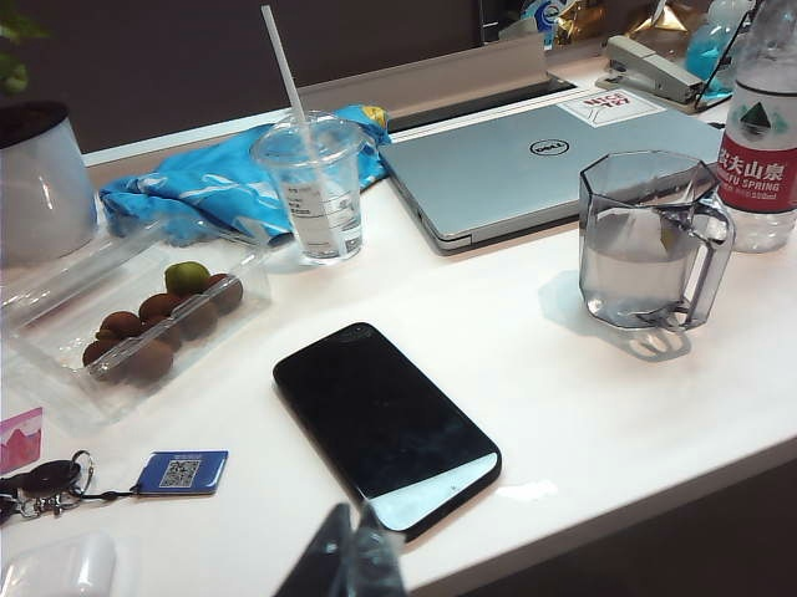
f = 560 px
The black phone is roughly 3.2 in across.
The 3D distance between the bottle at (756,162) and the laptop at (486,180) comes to 9.0 in.
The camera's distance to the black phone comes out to 13.0 in.
